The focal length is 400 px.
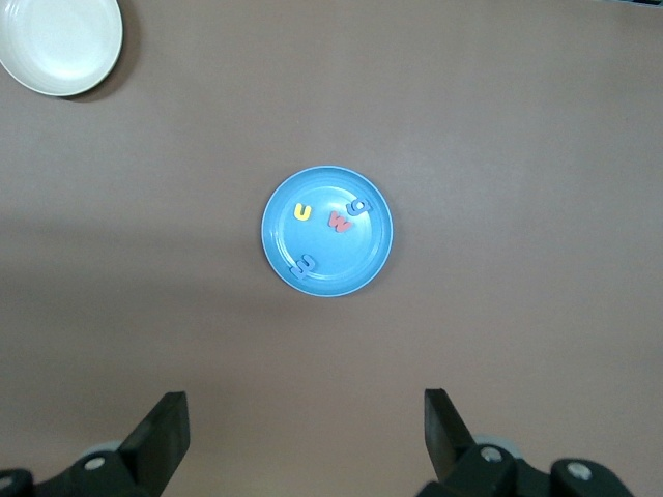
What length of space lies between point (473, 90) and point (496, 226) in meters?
0.21

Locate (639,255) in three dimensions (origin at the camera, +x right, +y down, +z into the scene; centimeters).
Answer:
(47.1, 0.8, 61.2)

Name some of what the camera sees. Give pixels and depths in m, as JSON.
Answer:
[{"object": "blue plate", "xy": [328, 231], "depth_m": 0.622}]

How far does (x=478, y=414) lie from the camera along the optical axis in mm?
645

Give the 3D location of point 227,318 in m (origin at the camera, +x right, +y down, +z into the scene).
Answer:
(-0.172, 0.110, 0.646)

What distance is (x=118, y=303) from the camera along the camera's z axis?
2.134 feet

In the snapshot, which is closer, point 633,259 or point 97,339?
point 633,259

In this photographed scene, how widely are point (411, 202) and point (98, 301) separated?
20.85 inches

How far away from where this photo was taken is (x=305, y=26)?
0.60m

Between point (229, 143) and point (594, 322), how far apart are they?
2.084 ft

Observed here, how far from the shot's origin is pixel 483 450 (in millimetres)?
106

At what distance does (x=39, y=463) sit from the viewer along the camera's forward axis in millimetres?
683

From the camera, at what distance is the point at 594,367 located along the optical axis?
632mm

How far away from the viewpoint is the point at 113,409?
66.9 cm

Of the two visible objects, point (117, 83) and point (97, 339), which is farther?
point (97, 339)

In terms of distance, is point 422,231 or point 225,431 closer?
point 422,231

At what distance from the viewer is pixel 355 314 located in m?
0.64

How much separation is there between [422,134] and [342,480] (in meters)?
0.58
